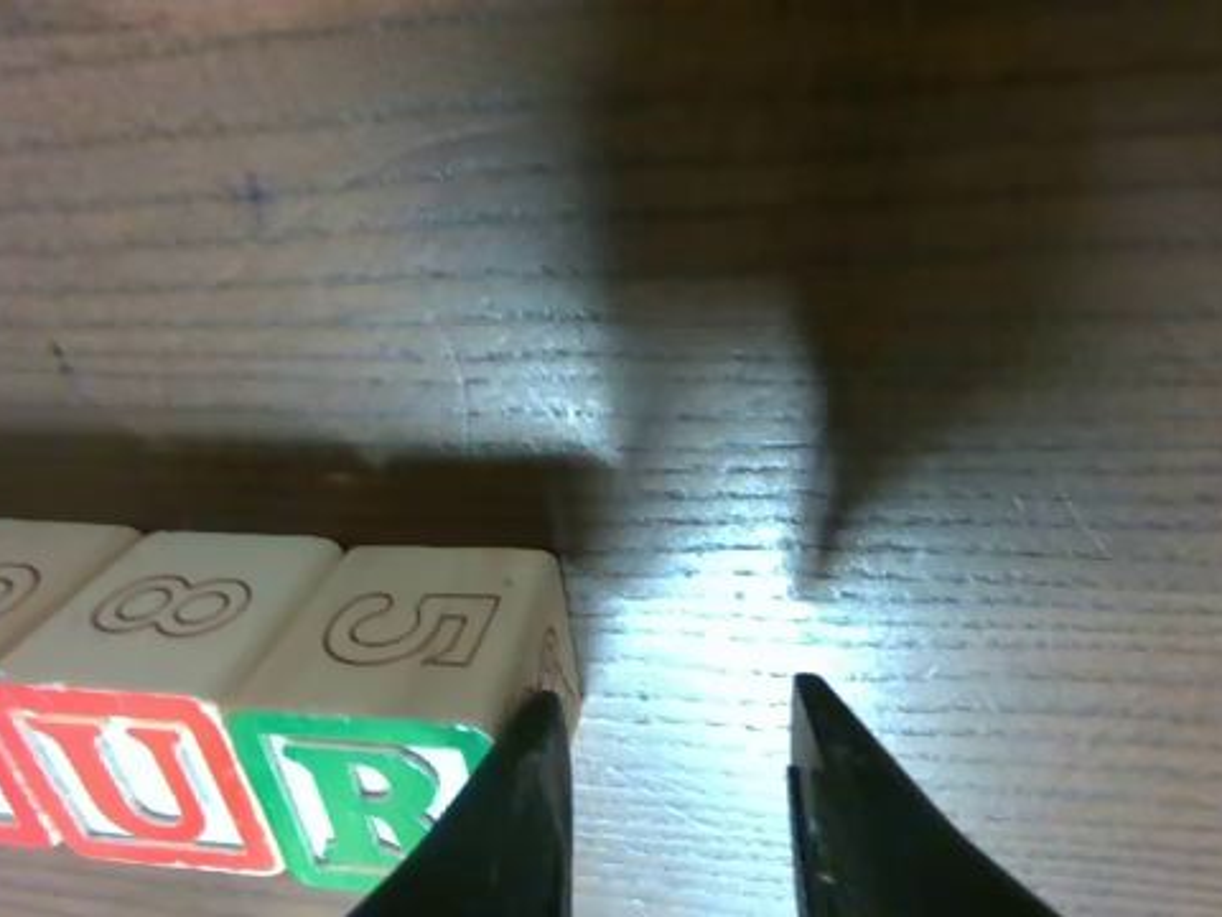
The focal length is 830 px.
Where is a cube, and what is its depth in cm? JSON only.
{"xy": [413, 658], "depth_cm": 9.1}
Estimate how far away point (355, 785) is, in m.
0.089
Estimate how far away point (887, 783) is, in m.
0.069
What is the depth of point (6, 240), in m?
0.097
